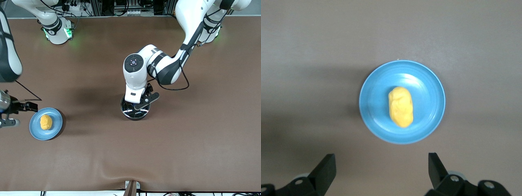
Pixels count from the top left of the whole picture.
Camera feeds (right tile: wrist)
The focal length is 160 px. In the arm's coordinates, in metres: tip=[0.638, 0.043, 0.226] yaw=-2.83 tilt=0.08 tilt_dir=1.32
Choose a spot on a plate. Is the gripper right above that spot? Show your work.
Plate: at (432, 118)
Where the gripper would land: (390, 110)
Gap right in the picture ≈ 0.098 m
Gap up in the picture ≈ -0.027 m
Picture right, in the arm's axes = (cos(yaw), sin(yaw)) = (cos(-2.83), sin(-2.83)) = (-0.952, -0.307)
Picture up, in the arm's axes = (-sin(yaw), cos(yaw)) = (0.307, -0.952)
Move = gap right · picture right + gap up · picture up = 0.098 · (-0.952, -0.307) + (-0.027) · (0.307, -0.952) = (-0.102, -0.004) m
New position = tip + move = (0.638, 0.043) + (-0.102, -0.004) = (0.536, 0.039) m
Distance to move = √((-0.102)² + (-0.004)²) = 0.102 m
Lined up (within 0.02 m)? 0.102 ≥ 0.02, so no
